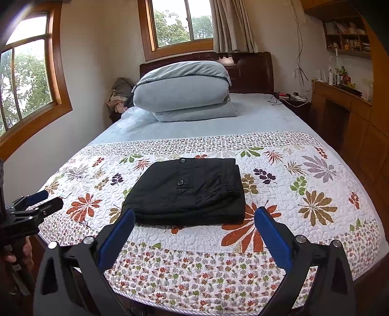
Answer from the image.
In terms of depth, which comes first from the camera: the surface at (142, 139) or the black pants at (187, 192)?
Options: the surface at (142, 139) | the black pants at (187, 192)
the black pants at (187, 192)

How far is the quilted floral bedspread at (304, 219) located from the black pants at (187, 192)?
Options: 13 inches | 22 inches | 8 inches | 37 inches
13 inches

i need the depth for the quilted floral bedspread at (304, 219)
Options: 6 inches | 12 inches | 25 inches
12 inches

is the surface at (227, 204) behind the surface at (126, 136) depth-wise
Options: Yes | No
No

